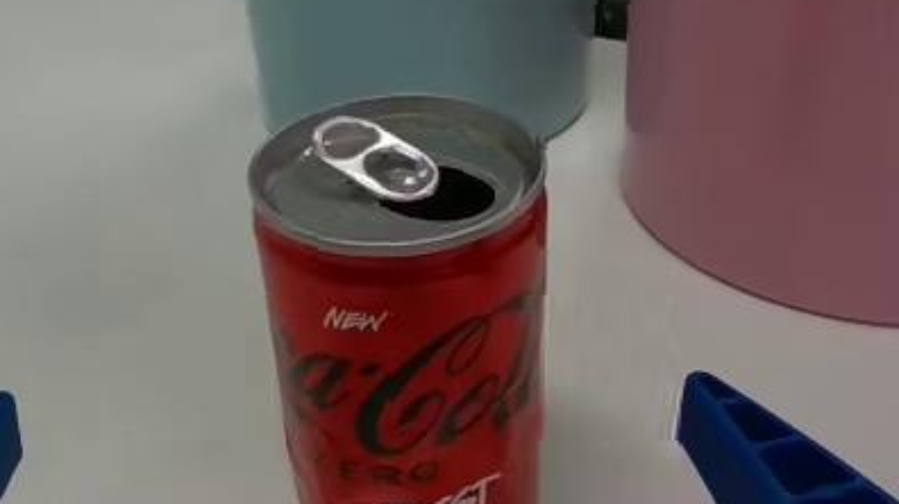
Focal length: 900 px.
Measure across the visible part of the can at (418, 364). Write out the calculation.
Real size ≈ 4.8 cm
Edge pixels: (280, 372), (541, 358)
Apparent size = sqrt((541 - 280)^2 + (372 - 358)^2) = 261 px
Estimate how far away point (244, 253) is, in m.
0.314
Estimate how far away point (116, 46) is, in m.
0.494
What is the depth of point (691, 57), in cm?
26.0
